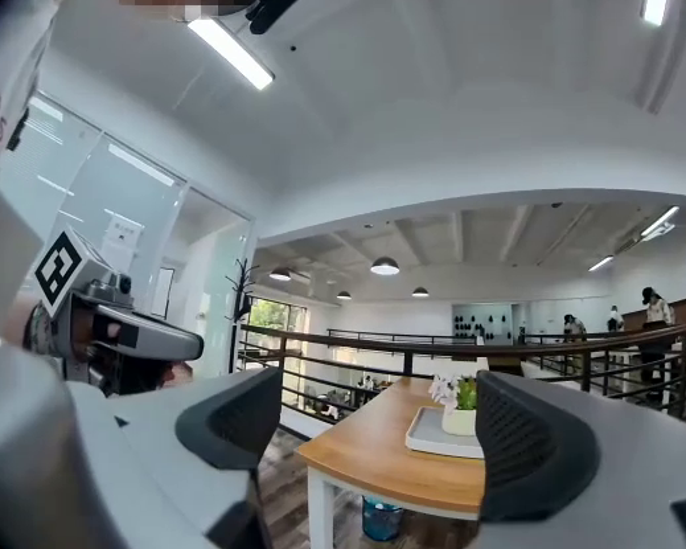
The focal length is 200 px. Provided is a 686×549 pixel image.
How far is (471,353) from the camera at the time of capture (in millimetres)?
1107

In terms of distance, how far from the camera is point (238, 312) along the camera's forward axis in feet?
7.26

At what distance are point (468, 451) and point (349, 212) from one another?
199.8 centimetres

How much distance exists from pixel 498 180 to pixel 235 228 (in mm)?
3100

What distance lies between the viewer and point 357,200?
2.00m

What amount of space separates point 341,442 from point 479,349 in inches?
43.62

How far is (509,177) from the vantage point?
1.20 metres

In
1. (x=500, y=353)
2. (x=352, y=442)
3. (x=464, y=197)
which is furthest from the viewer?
(x=464, y=197)

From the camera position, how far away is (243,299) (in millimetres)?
2279

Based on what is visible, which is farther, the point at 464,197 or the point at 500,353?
the point at 464,197

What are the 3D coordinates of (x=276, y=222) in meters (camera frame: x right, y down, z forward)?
(-0.907, -0.698, 2.676)

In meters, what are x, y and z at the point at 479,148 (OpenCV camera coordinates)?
(1.233, -1.204, 1.434)

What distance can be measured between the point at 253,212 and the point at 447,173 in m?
2.43

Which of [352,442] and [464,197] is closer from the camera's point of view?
[352,442]

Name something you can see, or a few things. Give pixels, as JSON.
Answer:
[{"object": "flower", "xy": [459, 404]}, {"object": "blue bin", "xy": [380, 520]}]

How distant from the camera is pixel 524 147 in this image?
1189 millimetres

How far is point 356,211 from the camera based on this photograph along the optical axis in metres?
1.95

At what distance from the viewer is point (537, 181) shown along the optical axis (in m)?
1.06
